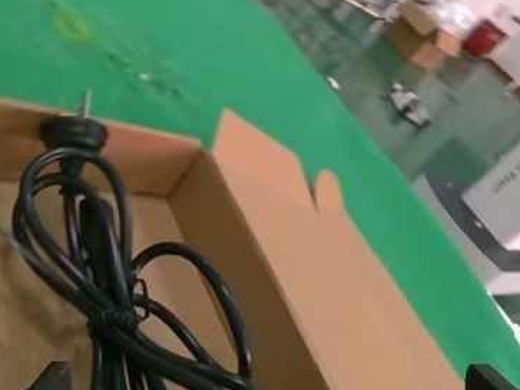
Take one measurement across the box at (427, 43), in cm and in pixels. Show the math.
Physical size ≈ 58.7 cm
Opposite edges: (399, 16), (444, 59)
Size in pixels = √((444 - 399)² + (59 - 16)²) = 62 px
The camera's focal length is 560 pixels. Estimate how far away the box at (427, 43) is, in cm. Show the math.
Distance from the camera = focal length · physical size / size in pixels = 560 · 58.7 / 62 = 530.2 cm
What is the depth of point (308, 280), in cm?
37.8
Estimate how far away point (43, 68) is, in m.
0.45
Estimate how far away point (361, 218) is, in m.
0.57
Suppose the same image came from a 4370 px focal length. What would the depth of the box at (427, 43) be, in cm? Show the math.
Distance from the camera = focal length · physical size / size in pixels = 4370 · 58.7 / 62 = 4137.4 cm
